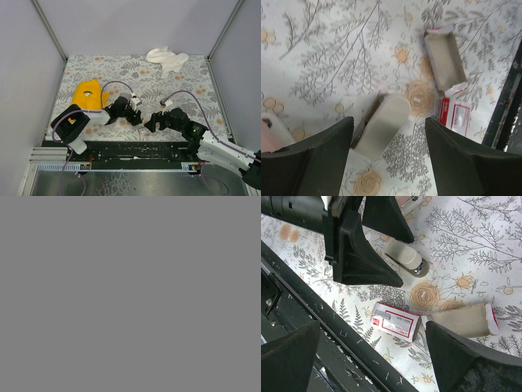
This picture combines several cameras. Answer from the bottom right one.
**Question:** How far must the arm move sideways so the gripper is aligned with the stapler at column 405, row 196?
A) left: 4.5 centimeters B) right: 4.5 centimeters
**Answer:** B

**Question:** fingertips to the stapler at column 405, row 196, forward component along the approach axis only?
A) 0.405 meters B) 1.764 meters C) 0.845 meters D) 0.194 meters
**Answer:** D

